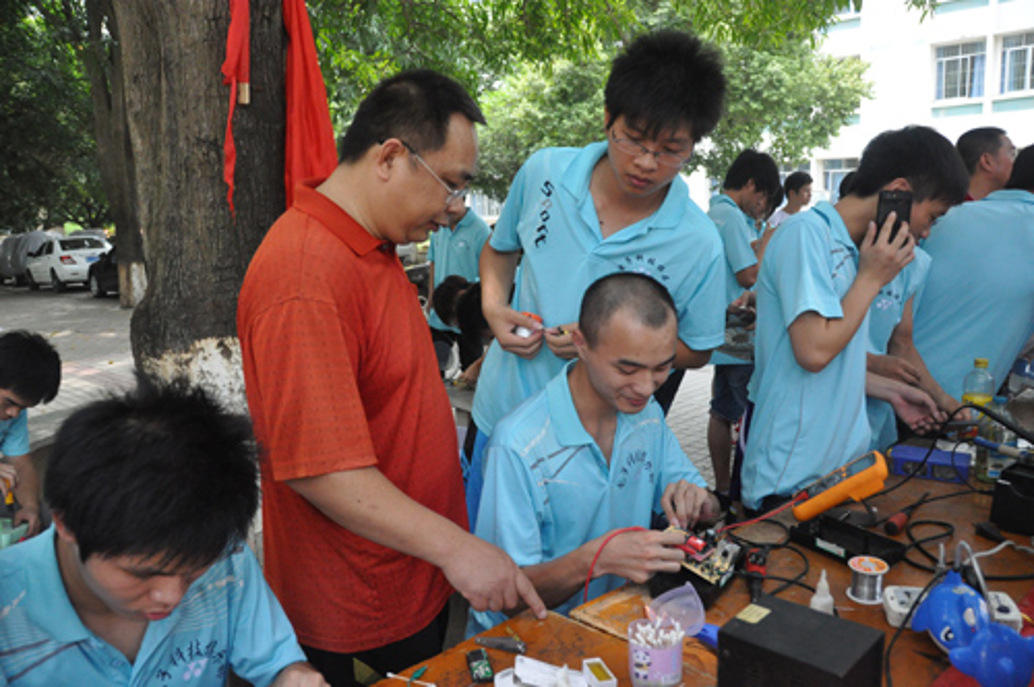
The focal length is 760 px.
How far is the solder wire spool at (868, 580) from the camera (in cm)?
180.1
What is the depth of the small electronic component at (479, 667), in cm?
148.8
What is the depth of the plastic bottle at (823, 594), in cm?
171.9
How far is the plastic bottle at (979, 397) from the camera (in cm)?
310.2
